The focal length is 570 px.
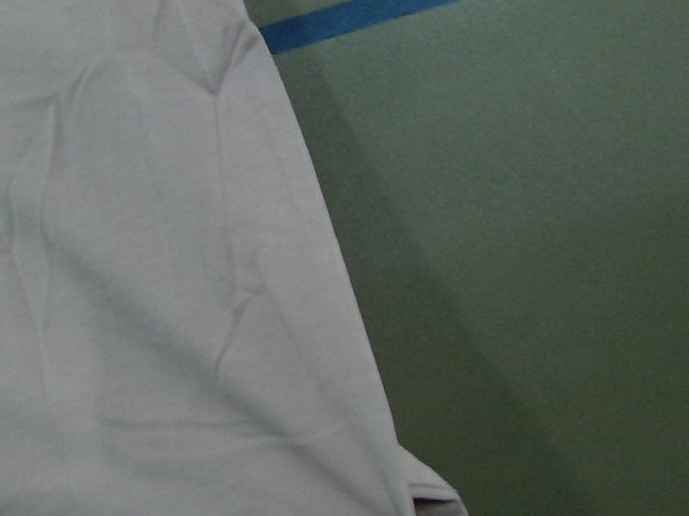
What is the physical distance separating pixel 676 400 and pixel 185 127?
172mm

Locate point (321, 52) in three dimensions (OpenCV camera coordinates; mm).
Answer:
(-7, -66, 182)

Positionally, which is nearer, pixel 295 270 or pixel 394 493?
pixel 394 493

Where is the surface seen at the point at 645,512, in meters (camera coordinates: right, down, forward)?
(0.088, 0.075, 0.164)

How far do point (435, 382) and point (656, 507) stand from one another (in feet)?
0.241

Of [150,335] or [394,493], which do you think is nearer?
[394,493]

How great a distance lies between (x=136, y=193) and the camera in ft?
0.619

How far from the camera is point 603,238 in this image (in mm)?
168

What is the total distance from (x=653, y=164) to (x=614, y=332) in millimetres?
51

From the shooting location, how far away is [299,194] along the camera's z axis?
18.0 centimetres

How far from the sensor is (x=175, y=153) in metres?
0.187

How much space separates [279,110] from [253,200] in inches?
1.18

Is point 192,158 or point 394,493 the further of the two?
point 192,158

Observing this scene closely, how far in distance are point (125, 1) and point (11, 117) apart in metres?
0.055

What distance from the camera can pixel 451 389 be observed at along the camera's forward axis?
0.570 ft

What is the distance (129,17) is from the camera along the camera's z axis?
190 mm

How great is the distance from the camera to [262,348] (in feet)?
0.591

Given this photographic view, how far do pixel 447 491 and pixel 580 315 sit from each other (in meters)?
0.065

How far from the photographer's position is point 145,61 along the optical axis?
189 mm

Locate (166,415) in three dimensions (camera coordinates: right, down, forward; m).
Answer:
(-0.057, 0.051, 0.186)

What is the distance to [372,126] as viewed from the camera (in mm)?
180
